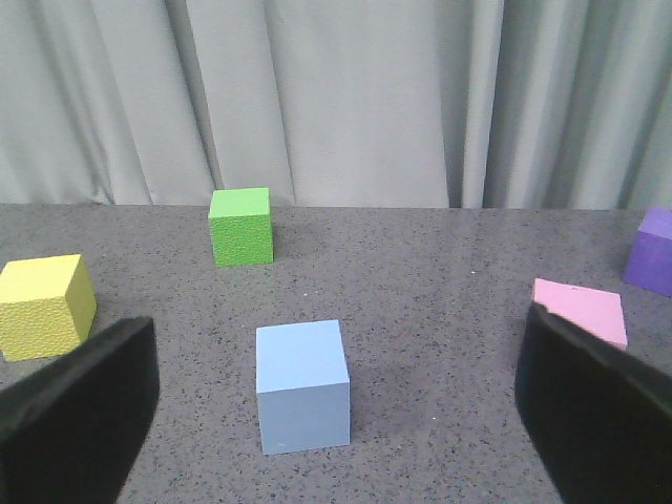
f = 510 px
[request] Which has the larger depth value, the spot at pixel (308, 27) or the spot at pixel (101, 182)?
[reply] Probably the spot at pixel (101, 182).
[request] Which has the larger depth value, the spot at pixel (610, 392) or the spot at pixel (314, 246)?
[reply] Probably the spot at pixel (314, 246).
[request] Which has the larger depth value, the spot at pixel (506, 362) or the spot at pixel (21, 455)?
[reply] Probably the spot at pixel (506, 362).
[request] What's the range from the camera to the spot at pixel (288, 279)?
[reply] That's 20.8 inches.
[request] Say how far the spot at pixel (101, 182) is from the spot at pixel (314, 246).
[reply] Estimated: 12.0 inches.
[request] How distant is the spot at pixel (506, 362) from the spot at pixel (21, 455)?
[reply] approx 16.2 inches
